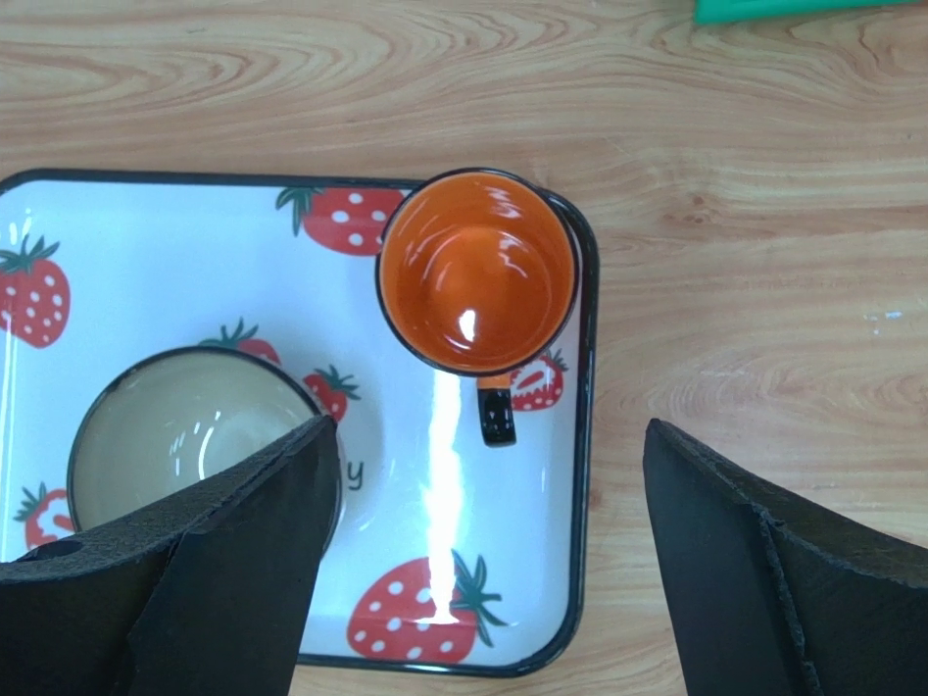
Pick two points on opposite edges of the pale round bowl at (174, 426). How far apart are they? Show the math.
Actual size ≈ 11.4 cm
Edges: (67, 468), (281, 369)
Size in pixels = sqrt((281 - 67)^2 + (468 - 369)^2) = 236 px
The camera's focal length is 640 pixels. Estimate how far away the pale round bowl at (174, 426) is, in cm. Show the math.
Depth = focal length * actual size / size in pixels = 640 * 11.4 / 236 = 30.9 cm
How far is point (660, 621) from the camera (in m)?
0.354
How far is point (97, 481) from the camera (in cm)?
30.3
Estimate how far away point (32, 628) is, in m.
0.051
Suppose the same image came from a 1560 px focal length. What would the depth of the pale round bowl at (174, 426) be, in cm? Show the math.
Depth = focal length * actual size / size in pixels = 1560 * 11.4 / 236 = 75.4 cm
